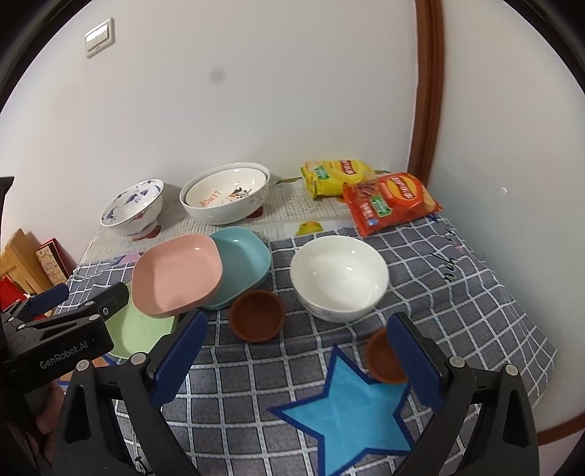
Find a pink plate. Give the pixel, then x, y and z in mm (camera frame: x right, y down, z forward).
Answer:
(175,275), at (-187, 39, 309)

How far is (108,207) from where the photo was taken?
407 millimetres

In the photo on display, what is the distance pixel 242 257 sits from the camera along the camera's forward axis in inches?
14.51

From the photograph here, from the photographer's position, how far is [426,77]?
38.8 cm

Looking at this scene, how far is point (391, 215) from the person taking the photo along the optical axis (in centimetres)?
37.8

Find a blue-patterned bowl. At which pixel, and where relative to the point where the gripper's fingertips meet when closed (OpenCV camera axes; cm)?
(134, 206), offset (-43.0, -14.9, 34.1)

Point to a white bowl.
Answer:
(339, 278)

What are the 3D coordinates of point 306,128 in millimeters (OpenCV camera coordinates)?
(24, -298, 500)

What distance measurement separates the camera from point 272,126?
0.48 m

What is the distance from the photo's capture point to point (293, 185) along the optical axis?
1.780 feet

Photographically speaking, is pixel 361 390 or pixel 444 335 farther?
pixel 444 335

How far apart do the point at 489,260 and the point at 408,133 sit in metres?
0.42

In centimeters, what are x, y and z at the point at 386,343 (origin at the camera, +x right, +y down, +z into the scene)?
(10.6, 11.1, 23.6)

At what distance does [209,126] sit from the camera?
1.457 feet

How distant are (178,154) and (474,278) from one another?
0.68 metres

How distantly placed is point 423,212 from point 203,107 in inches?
20.92

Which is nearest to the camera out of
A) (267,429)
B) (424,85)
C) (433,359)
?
(433,359)

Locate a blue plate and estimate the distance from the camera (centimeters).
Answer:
[241,264], 36.0 centimeters

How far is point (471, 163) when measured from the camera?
0.40 m

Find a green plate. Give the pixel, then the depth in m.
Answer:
(143, 325), 0.277 m

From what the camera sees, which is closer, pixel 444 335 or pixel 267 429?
pixel 267 429

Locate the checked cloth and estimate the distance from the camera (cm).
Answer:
(456,293), 28.4 cm

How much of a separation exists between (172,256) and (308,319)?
0.23 meters
